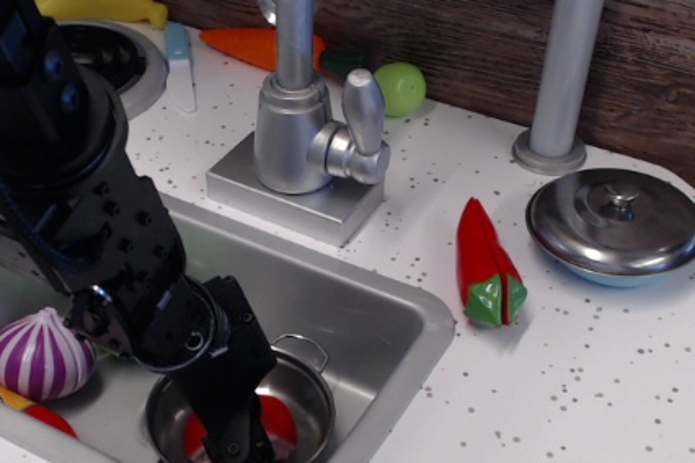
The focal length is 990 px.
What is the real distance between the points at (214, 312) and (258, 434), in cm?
6.7
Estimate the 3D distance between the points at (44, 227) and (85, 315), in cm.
8.9
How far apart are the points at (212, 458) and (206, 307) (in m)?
0.077
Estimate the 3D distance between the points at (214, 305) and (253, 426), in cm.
6.7
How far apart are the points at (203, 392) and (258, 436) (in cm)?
3.4
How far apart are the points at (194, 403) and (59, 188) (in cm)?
17.9
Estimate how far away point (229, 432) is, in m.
0.450
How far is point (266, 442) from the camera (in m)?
0.464
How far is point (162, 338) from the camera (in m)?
0.407
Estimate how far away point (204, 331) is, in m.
0.423
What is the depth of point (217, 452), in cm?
46.2
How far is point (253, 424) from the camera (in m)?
0.469
